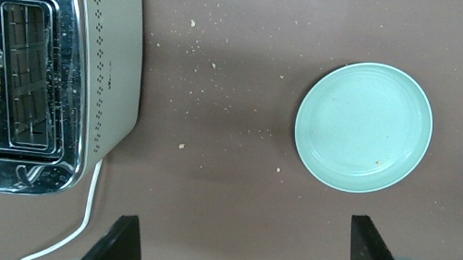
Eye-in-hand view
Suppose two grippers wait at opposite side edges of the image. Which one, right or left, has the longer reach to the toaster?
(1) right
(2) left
1
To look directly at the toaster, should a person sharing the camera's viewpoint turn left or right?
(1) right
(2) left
2
